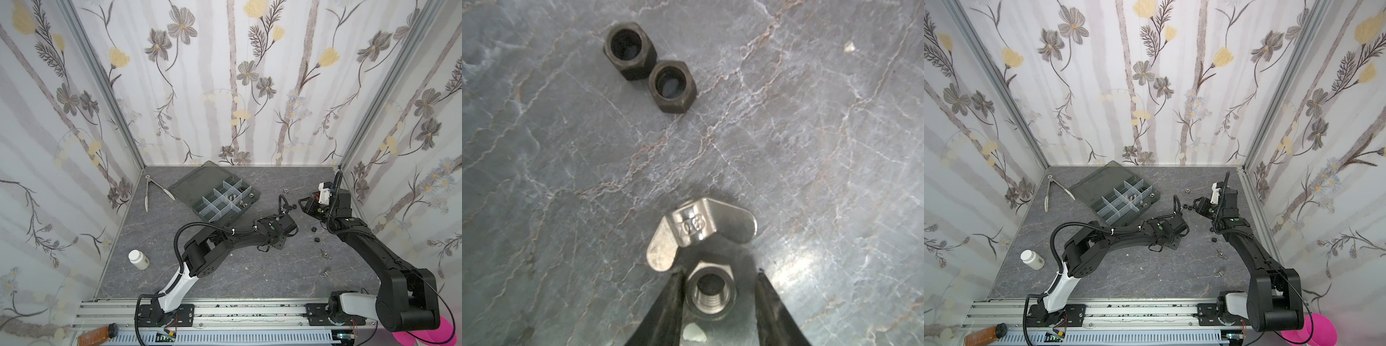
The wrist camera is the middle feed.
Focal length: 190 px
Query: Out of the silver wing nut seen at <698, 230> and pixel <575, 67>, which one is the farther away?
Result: Pixel <575, 67>
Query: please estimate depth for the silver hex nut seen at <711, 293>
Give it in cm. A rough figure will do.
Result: 10 centimeters
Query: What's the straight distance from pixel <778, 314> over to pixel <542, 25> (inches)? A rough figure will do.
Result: 7 inches
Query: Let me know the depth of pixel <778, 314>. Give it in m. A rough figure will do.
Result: 0.06 meters
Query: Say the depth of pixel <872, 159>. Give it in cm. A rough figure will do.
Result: 9 centimeters
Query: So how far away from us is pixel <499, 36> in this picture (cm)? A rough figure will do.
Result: 11 centimeters
